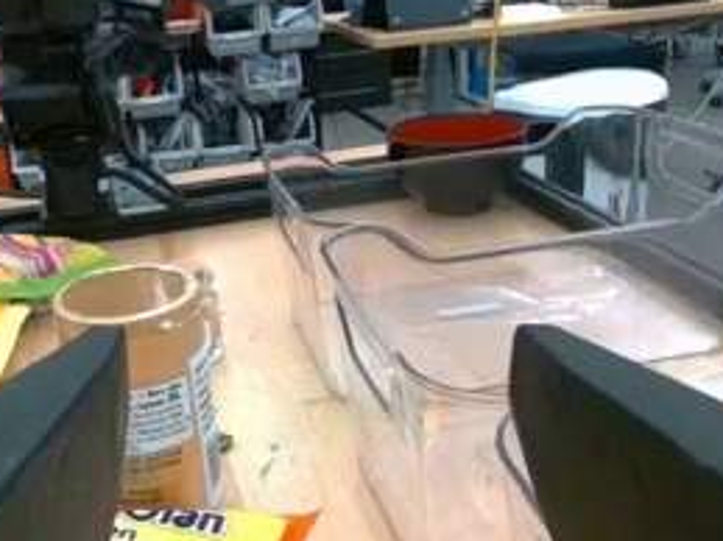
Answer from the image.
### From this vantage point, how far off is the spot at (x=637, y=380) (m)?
0.092

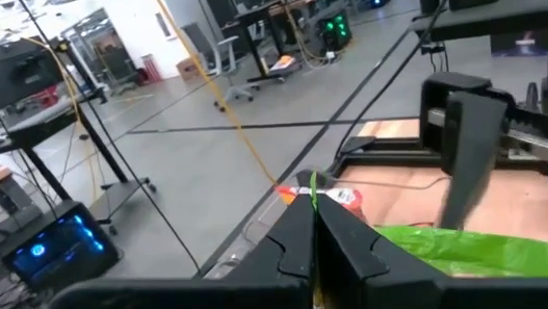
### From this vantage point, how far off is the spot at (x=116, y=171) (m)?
3.080

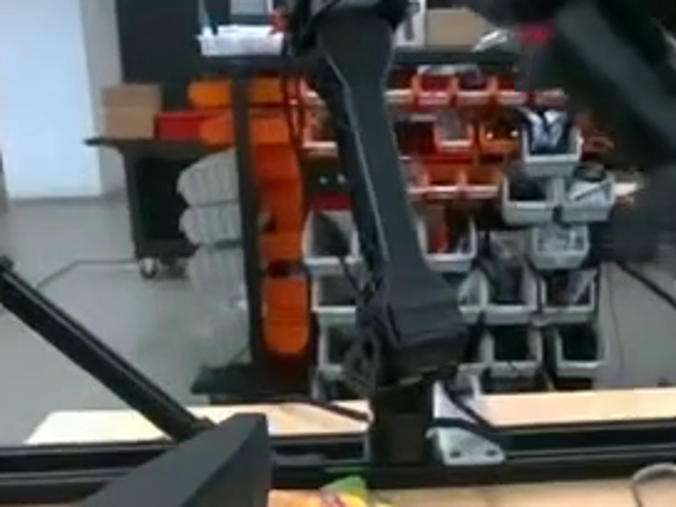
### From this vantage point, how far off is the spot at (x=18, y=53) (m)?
5.287

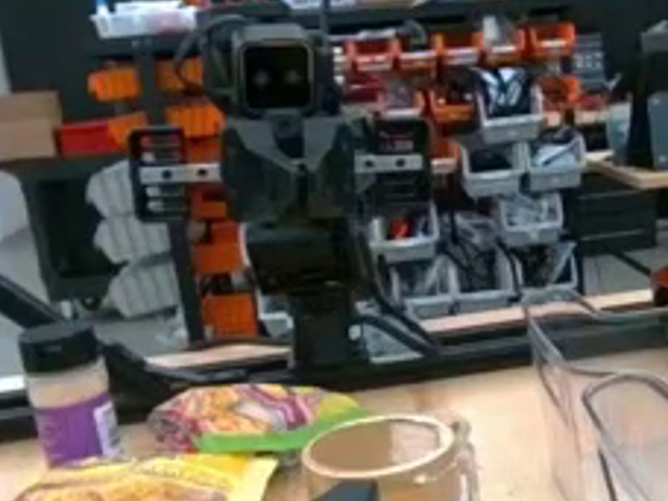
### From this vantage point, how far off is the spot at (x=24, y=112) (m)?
3.826

